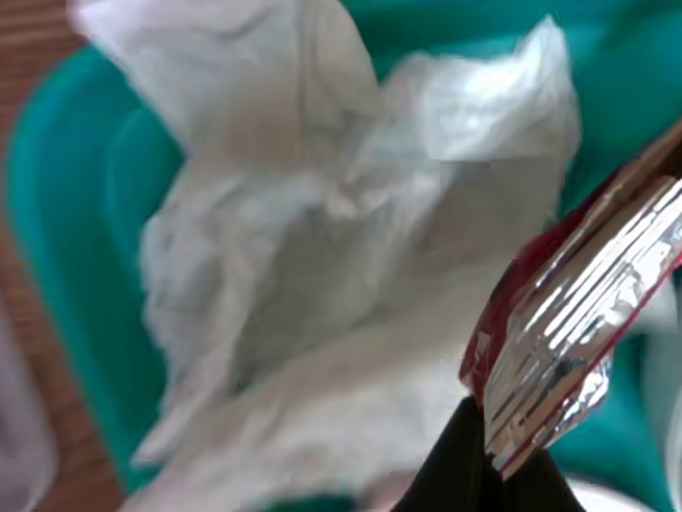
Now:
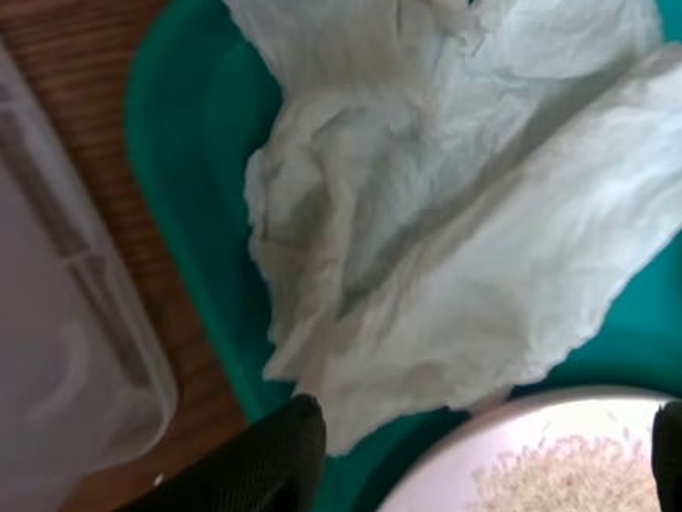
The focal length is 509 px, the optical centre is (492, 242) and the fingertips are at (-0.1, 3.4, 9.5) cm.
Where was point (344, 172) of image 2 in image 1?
[241, 246]
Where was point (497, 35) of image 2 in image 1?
[408, 116]
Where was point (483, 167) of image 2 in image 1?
[391, 242]
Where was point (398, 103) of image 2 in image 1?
[302, 179]
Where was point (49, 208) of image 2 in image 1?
out of view
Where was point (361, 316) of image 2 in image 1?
[247, 411]
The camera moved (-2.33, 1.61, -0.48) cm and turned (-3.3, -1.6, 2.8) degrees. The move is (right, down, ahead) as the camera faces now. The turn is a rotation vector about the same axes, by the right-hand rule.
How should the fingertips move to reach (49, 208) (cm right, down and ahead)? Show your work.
In image 1: out of view, so can't triangulate
Depth by eye ≈ 15.2 cm
Right of the camera ≈ -13.4 cm
Down from the camera ≈ -1.0 cm
From the fingertips = (right, down, depth) - fingertips = (-13.4, -1.0, 15.2) - (-0.1, 3.4, 9.5) = (-13.3, -4.4, 5.7) cm
Between the fingers? no
